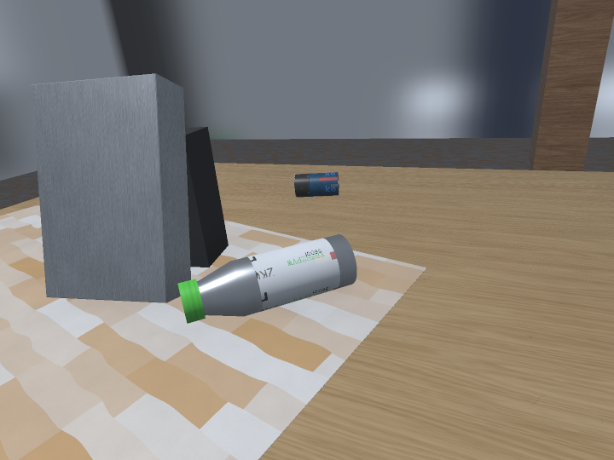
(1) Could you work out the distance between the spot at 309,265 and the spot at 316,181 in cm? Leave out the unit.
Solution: 26.2
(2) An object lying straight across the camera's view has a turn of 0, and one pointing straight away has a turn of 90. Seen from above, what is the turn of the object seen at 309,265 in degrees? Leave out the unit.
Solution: 23
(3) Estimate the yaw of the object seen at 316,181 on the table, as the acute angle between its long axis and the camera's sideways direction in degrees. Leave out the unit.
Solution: 6
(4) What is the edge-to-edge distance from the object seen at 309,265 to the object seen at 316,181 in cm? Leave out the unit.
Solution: 20.6
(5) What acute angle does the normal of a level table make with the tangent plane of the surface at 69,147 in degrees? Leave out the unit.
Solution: 18
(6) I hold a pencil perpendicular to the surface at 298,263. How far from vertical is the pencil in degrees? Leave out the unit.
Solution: 43
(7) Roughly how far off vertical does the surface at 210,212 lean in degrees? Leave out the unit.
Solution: 0
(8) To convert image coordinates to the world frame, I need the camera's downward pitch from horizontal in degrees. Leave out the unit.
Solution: 23
